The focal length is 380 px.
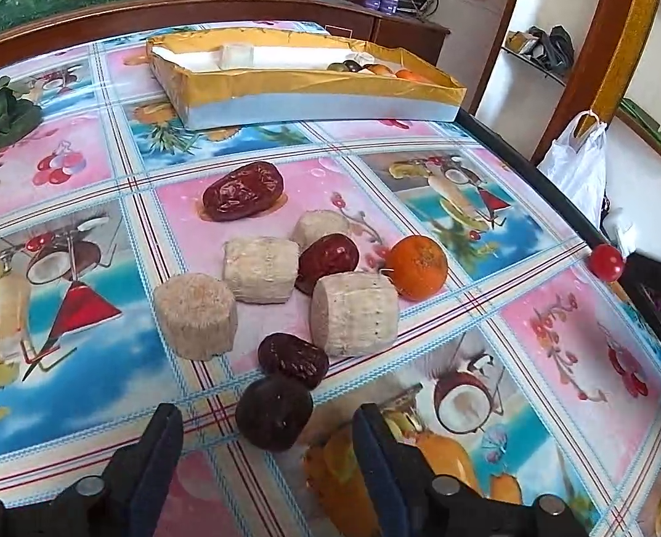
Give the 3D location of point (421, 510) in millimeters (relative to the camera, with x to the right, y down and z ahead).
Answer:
(21, 49, 66)

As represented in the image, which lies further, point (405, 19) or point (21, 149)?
point (405, 19)

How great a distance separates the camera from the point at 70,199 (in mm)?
184

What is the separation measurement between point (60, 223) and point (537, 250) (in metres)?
0.32

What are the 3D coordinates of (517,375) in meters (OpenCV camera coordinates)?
(0.099, 0.051, 0.173)

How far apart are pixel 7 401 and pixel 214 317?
0.314 ft

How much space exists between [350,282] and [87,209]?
0.502 ft

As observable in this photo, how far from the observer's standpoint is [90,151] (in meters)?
0.22

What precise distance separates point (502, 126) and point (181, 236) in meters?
1.41

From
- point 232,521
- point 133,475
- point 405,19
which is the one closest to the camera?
point 133,475

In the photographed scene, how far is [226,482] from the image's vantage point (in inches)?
4.37

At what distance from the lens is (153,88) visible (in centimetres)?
30.9

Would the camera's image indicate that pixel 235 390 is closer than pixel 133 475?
No

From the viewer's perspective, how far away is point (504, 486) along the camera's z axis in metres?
0.13

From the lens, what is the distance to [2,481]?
82mm

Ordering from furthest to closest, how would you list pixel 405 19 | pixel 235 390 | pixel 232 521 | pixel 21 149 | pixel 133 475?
pixel 405 19 → pixel 21 149 → pixel 235 390 → pixel 232 521 → pixel 133 475

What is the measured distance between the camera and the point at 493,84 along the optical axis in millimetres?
1118

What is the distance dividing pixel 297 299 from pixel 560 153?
3.257ft

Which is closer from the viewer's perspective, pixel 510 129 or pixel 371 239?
pixel 371 239

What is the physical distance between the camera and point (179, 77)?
8.89 inches

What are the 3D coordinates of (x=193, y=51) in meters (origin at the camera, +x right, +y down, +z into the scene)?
(-0.140, -0.249, 0.355)

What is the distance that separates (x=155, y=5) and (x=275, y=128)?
39.98 inches

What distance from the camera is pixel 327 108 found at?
296 mm
